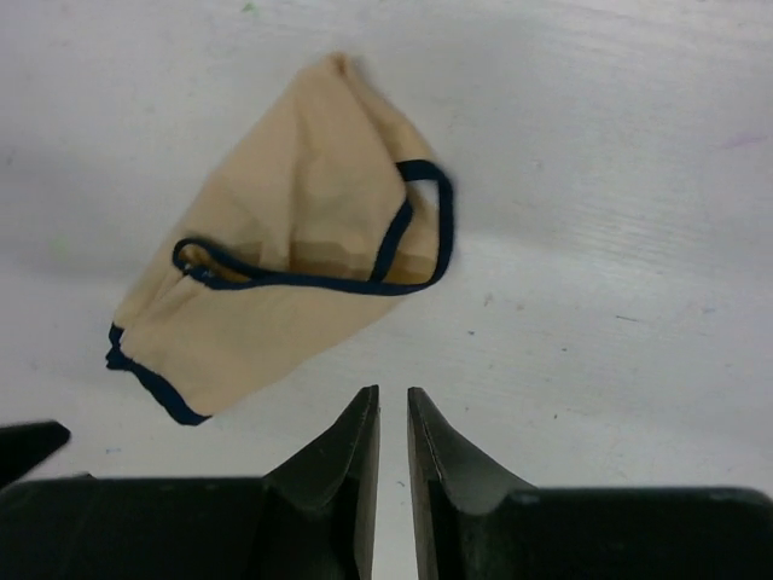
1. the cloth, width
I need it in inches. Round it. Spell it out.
Four inches
